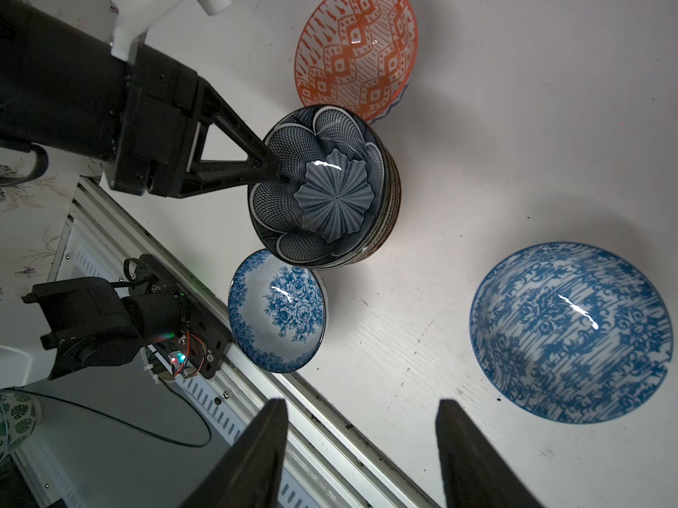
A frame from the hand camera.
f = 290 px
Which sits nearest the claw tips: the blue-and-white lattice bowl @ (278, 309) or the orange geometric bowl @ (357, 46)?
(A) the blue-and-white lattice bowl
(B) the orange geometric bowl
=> A
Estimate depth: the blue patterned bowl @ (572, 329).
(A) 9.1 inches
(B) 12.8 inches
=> A
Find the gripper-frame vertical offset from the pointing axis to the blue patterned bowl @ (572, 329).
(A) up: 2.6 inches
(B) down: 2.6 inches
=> B
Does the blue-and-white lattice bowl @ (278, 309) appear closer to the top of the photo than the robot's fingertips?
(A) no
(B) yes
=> B
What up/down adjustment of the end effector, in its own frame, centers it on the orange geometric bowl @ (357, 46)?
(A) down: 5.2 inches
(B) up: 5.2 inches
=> B
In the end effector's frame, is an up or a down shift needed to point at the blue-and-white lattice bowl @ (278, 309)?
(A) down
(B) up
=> A
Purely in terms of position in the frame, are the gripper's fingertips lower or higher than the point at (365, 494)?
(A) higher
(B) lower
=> A
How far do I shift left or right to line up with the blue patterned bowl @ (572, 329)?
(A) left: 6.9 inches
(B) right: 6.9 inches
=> B
